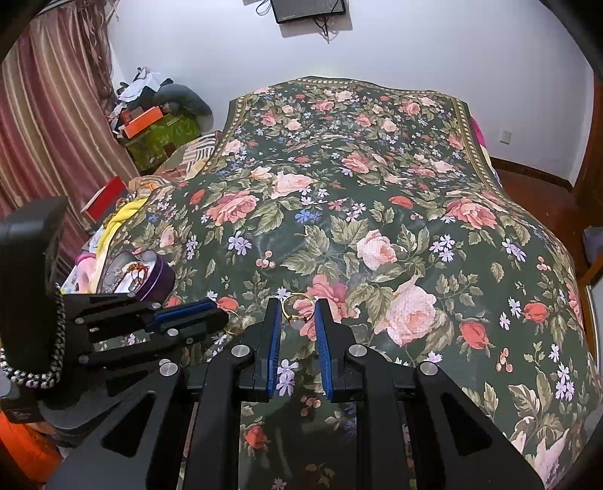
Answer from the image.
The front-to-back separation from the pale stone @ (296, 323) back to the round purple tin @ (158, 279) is 0.035 m.
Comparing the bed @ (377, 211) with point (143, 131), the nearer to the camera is the bed @ (377, 211).
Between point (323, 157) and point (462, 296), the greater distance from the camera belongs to point (323, 157).
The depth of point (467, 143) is 0.447 m.
